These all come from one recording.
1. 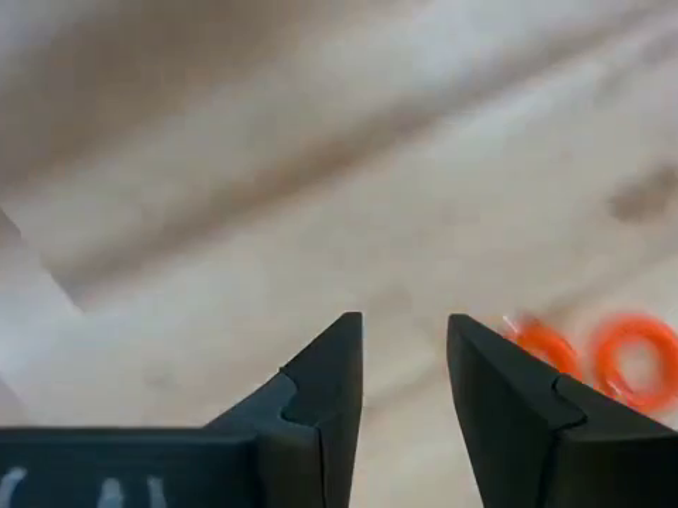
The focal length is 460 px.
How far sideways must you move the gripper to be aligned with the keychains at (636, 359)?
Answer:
11.4 cm right
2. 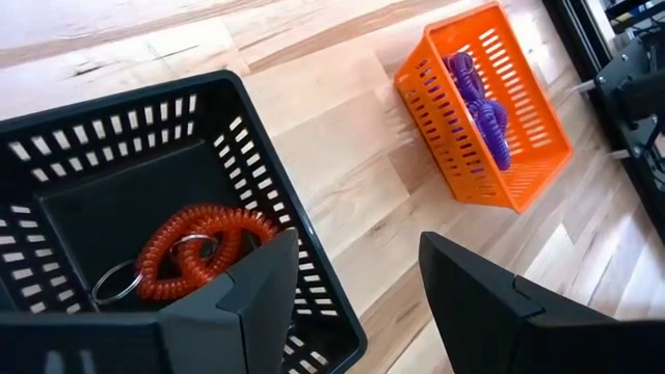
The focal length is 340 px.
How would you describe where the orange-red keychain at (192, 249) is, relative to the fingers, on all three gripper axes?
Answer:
8.5 cm left, 3.4 cm down and 5.7 cm forward
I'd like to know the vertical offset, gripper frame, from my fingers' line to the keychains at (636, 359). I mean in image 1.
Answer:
6.1 cm down
